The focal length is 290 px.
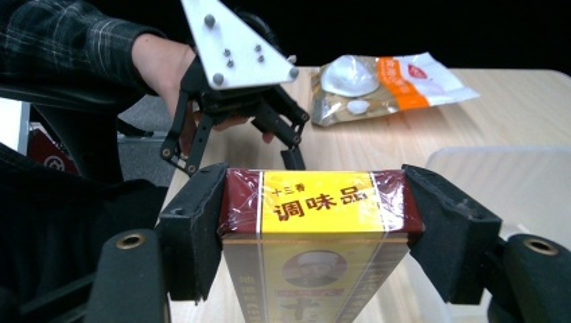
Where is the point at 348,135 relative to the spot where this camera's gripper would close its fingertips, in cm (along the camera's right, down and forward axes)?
(7.1, -4.0, 26.2)

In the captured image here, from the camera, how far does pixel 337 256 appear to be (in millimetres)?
85

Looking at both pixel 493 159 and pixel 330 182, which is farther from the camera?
pixel 493 159

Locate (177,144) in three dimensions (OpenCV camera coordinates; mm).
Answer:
(-84, -13, 228)

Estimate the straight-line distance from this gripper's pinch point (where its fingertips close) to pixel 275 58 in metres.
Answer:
0.111

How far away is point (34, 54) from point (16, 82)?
0.222 ft

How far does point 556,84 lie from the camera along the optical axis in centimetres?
47.7

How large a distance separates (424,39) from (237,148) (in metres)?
0.633

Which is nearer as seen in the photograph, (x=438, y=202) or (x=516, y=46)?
(x=438, y=202)

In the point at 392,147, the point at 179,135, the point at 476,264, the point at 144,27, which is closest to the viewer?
the point at 476,264

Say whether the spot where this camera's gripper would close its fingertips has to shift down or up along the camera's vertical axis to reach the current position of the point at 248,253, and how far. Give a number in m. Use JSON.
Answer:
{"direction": "down", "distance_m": 0.019}

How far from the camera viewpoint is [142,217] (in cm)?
35.5

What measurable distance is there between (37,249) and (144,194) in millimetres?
121

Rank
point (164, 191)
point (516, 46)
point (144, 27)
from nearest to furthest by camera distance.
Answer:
1. point (144, 27)
2. point (164, 191)
3. point (516, 46)

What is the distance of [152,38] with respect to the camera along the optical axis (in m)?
0.279

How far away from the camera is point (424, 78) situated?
1.386 feet

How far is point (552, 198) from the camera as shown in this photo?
0.248 m

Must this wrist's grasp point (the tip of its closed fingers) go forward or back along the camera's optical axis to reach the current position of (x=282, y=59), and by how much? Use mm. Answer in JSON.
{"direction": "forward", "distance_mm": 82}

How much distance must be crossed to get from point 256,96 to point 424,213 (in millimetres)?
189

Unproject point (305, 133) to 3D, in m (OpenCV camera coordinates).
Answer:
(0.025, -0.035, 0.375)

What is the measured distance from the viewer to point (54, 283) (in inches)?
11.26

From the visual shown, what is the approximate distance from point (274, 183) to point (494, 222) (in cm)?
5.3

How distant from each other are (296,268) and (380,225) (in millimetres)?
30

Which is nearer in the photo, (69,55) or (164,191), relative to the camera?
(69,55)

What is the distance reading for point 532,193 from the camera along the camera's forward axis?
0.826 feet

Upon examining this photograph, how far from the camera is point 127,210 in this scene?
36.1 cm

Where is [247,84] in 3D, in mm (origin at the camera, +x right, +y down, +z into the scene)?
(-25, -50, 189)
